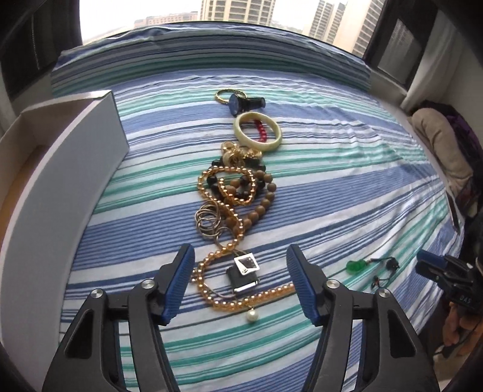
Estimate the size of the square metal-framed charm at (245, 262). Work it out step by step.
Real size ~ 1.9 cm
Endpoints: (243, 254), (250, 273)
Size in the image = sqrt((250 - 243)**2 + (273 - 254)**2) = 20 px
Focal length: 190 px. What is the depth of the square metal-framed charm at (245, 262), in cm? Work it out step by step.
Distance = focal length * real size / size in the image = 190 * 1.9 / 20 = 18.1 cm
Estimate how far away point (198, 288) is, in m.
0.16
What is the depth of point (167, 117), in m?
0.28
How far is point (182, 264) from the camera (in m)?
0.09
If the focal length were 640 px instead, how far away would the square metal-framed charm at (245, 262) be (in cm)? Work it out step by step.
Distance = focal length * real size / size in the image = 640 * 1.9 / 20 = 60.8 cm
